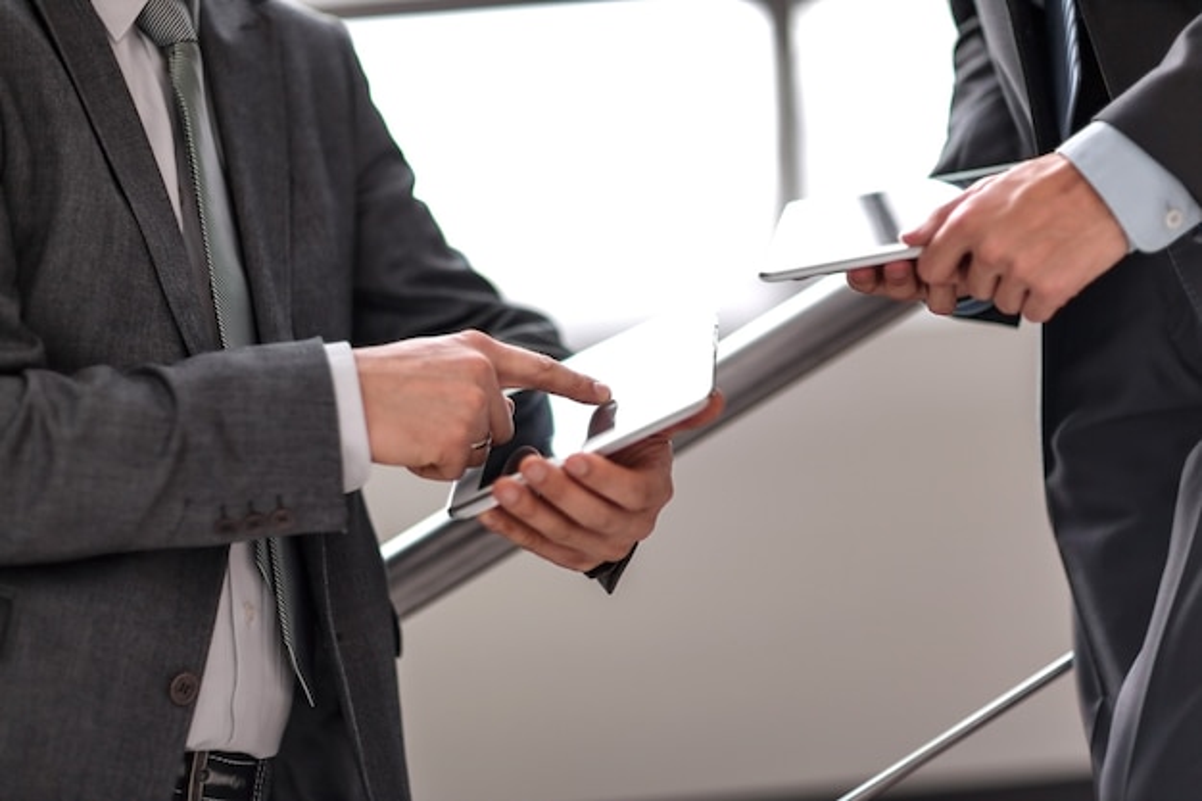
The camera is separated from the white shirt cuff located at column 350, row 417 by 5.5 feet.
The z-distance from the camera to the white tablet computer located at column 634, row 410 is 5.7 feet.
Measured point to point, the white tablet computer located at column 634, row 410 and the metal handrail located at column 738, row 381 are 1.3 feet apart.
